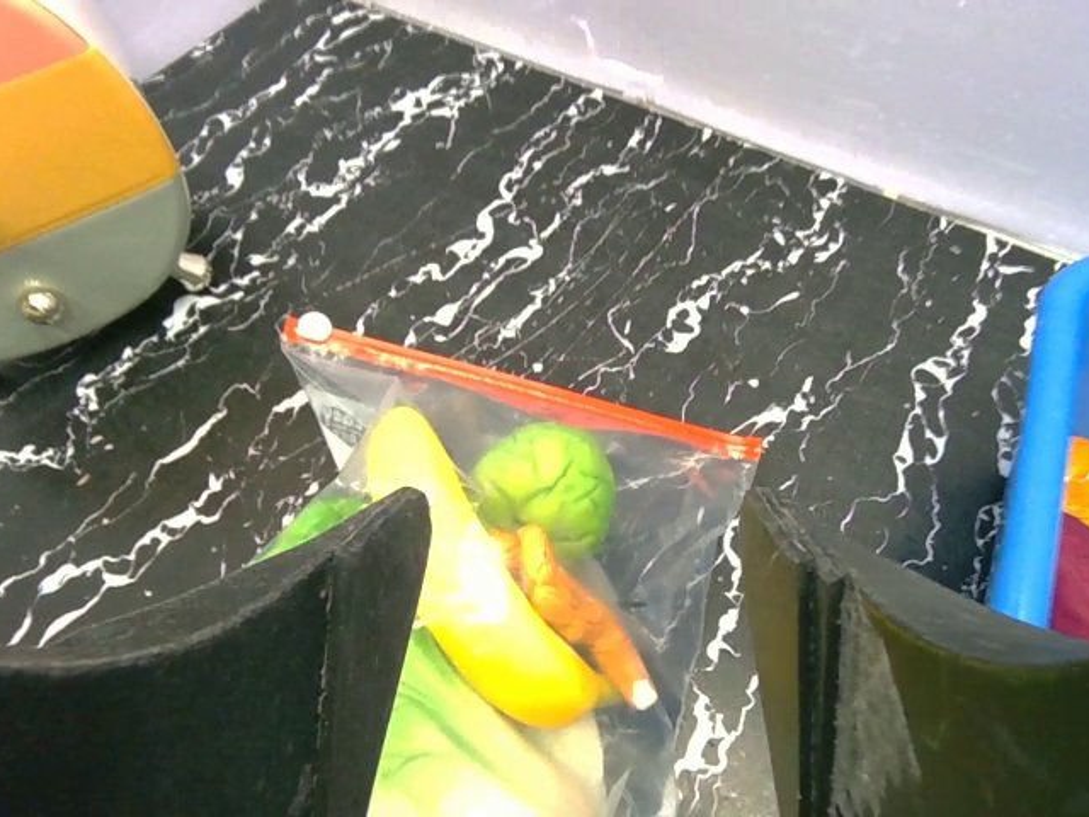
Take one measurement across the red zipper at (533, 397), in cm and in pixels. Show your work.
Actual size ~ 27.5 cm
Edge pixels: (282, 332), (760, 456)
Size in the image = sqrt((760 - 282)**2 + (456 - 332)**2) = 494 px
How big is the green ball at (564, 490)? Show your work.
Actual size ~ 6.3 cm
Edge pixels: (484, 454), (611, 512)
Size in the image = sqrt((611 - 484)**2 + (512 - 454)**2) = 140 px
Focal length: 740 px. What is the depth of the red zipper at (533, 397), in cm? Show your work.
Distance = focal length * actual size / size in the image = 740 * 27.5 / 494 = 41.2 cm
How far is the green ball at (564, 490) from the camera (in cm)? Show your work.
Distance = focal length * actual size / size in the image = 740 * 6.3 / 140 = 33.3 cm
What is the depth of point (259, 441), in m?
0.455
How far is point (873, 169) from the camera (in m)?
0.545
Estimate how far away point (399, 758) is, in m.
0.272
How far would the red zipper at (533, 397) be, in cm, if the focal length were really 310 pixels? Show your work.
Distance = focal length * actual size / size in the image = 310 * 27.5 / 494 = 17.3 cm
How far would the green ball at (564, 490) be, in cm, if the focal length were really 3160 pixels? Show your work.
Distance = focal length * actual size / size in the image = 3160 * 6.3 / 140 = 142.2 cm
